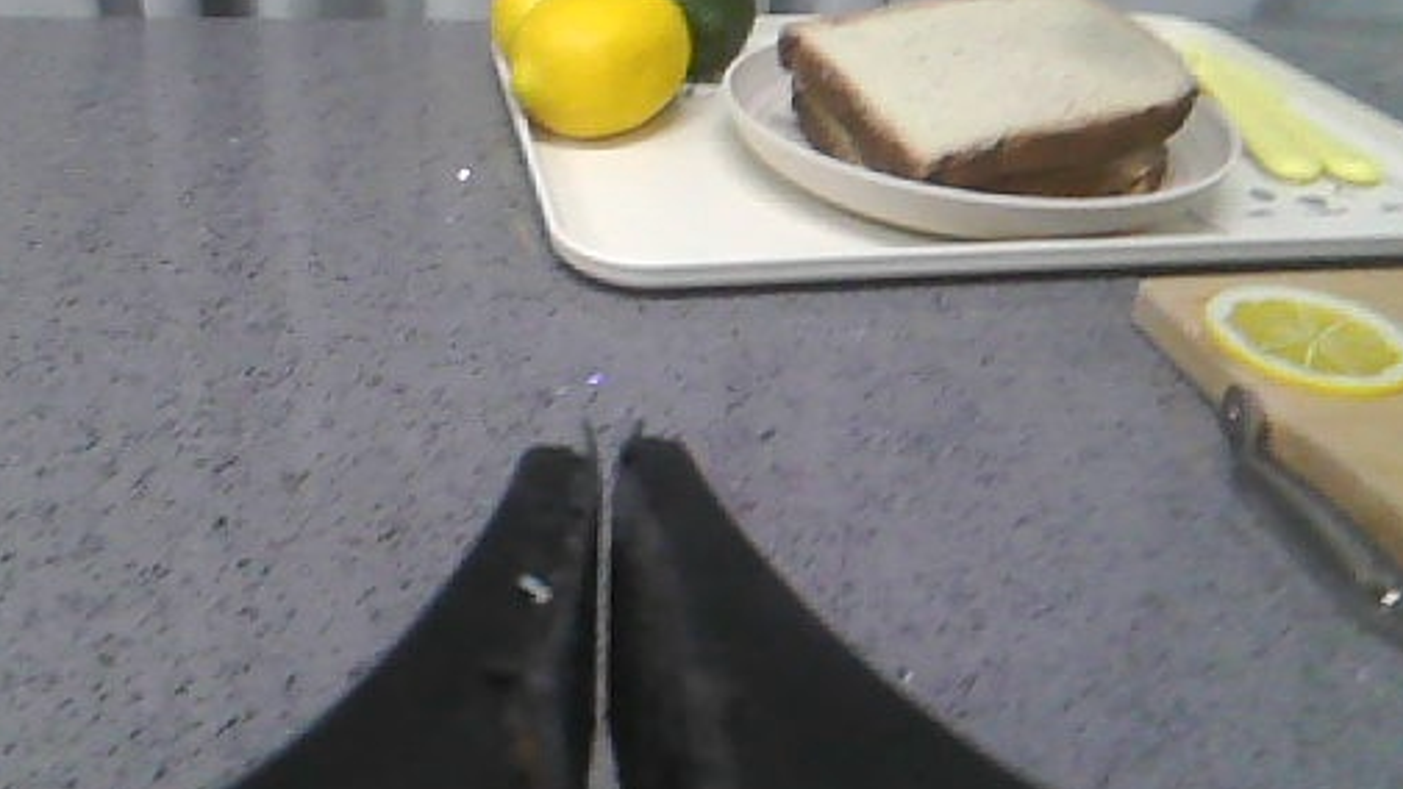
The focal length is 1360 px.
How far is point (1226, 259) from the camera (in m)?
0.490
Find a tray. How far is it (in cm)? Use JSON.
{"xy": [657, 206], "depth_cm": 51.3}
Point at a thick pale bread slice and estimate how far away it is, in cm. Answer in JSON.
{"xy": [990, 87], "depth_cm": 50.9}
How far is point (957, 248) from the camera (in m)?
0.460
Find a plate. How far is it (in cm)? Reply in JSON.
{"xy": [1204, 148], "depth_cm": 55.3}
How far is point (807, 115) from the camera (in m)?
0.552
